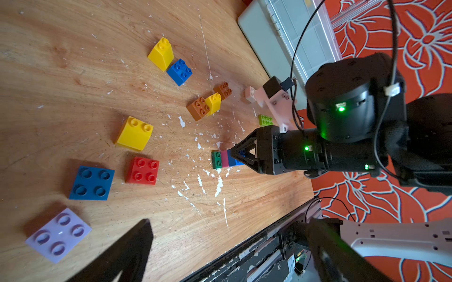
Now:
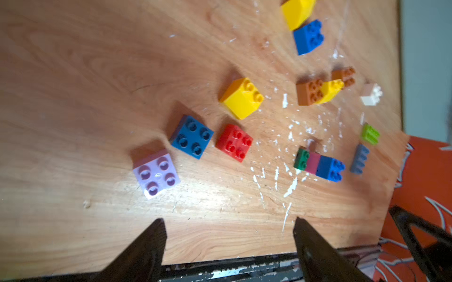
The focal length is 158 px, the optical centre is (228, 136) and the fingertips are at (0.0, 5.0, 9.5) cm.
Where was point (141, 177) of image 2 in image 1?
[38, 243]
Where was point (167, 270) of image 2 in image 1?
out of view
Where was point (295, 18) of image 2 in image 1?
[161, 62]
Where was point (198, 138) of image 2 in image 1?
[97, 181]
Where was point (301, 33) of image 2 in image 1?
[172, 71]
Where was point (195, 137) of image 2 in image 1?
[94, 181]
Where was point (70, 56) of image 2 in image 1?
out of view
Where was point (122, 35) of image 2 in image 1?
out of view
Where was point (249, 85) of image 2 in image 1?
[133, 121]
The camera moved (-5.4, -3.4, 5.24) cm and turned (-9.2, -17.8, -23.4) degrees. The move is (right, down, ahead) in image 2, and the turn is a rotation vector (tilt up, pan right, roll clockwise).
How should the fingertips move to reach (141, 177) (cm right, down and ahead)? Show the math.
Match in image 1: (38, 243)
Lens distortion: small, but non-square pixels can throw off triangulation
Estimated depth ≈ 13.3 cm
Right of the camera ≈ -7.3 cm
Down from the camera ≈ 3.2 cm
Offset = (right, down, depth) − fingertips = (-7.3, 3.2, 13.3) − (0.0, 5.0, 9.5) = (-7.3, -1.8, 3.8) cm
Is that point where the fingertips would close? no
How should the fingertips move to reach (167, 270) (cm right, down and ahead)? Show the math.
Match in image 1: out of view, so can't triangulate
Estimated depth ≈ 18.4 cm
Right of the camera ≈ -7.1 cm
Down from the camera ≈ 14.6 cm
Offset = (right, down, depth) − fingertips = (-7.1, 14.6, 18.4) − (0.0, 5.0, 9.5) = (-7.1, 9.6, 8.9) cm
Is that point where the fingertips would close? no
